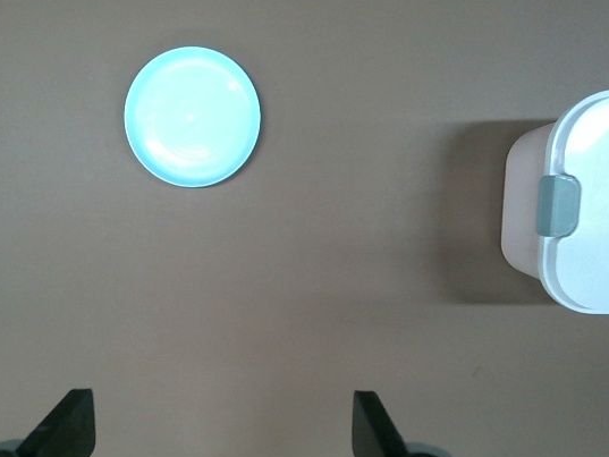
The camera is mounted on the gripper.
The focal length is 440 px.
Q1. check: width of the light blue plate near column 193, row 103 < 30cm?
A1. Yep.

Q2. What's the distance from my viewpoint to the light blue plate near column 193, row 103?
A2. I'd estimate 0.604m.

